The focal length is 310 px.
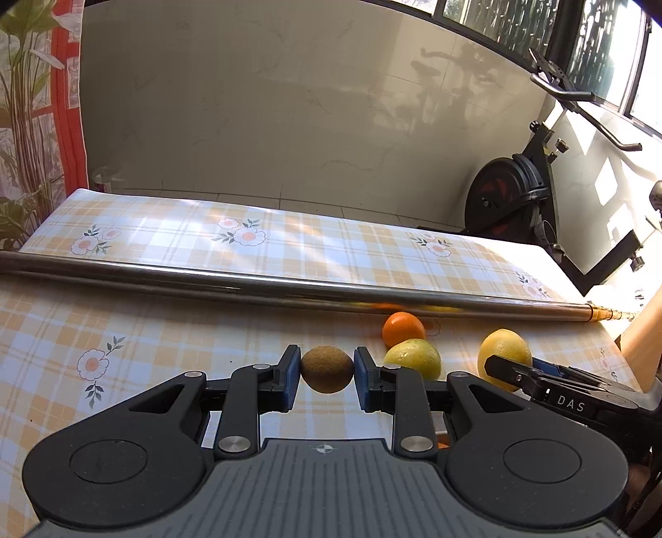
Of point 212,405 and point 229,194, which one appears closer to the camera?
point 212,405

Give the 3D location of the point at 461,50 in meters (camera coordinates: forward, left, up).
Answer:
(0.987, -0.603, 1.016)

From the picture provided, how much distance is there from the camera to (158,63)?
0.917 meters

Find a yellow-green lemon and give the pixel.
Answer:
(414, 356)

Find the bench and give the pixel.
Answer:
(124, 327)

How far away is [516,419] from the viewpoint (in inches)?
2.42

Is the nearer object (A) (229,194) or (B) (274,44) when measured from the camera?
(B) (274,44)

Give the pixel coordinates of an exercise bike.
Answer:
(509, 195)

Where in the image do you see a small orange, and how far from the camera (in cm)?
(402, 327), 26.4 cm

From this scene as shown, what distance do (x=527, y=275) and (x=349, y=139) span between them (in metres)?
1.049

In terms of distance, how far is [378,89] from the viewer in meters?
1.118

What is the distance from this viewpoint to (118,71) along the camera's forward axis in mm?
891

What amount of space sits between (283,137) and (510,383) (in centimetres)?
128.4

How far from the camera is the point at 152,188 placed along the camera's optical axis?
4.259ft

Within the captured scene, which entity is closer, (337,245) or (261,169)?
(337,245)

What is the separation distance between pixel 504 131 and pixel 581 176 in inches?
19.03

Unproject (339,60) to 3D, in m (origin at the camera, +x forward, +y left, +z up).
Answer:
(1.024, -0.055, 0.890)

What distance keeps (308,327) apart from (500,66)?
5.045ft

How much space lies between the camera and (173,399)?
0.082 m

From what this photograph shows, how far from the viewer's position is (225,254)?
33.5 centimetres

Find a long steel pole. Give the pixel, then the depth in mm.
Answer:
[290, 288], 279 mm

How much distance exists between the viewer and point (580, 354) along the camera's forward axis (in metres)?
0.322

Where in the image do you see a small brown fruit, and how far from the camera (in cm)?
[327,368], 13.1 cm
